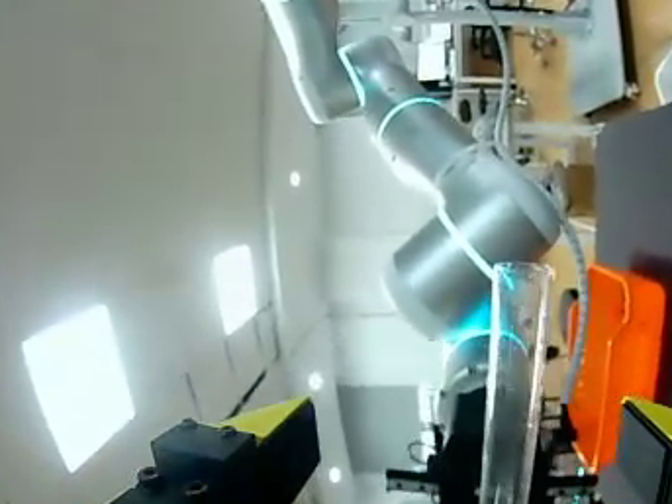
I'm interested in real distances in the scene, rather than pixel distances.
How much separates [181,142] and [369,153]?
3110 mm

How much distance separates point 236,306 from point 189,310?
0.621 metres

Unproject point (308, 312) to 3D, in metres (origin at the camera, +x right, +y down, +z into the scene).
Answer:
(-0.338, 0.705, 4.890)

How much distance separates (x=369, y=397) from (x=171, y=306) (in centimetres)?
405.8

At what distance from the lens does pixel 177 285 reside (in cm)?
253.4

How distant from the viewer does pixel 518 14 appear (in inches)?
76.77

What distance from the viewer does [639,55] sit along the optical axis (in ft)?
4.788

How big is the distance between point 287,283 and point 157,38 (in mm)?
2691

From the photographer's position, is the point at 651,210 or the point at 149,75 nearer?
the point at 651,210

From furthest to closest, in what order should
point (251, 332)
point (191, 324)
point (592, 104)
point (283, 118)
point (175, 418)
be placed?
point (283, 118) > point (251, 332) > point (191, 324) > point (175, 418) > point (592, 104)

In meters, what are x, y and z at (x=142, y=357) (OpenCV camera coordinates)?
(-1.120, 0.560, 2.102)

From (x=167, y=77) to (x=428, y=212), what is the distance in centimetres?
364.3

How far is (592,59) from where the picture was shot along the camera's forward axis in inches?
72.51

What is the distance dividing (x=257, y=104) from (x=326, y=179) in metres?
1.801

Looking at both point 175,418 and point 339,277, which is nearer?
point 175,418

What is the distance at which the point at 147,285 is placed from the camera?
223.4 centimetres

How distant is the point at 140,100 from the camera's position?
6.957ft

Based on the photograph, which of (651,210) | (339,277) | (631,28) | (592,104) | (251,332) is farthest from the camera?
(339,277)

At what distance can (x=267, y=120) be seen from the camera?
150.55 inches

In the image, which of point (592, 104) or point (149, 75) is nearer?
point (592, 104)

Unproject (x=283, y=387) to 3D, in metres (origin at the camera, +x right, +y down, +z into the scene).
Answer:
(-0.591, 1.344, 4.080)

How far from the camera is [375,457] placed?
5.944 meters

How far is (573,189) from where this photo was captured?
206.7 cm
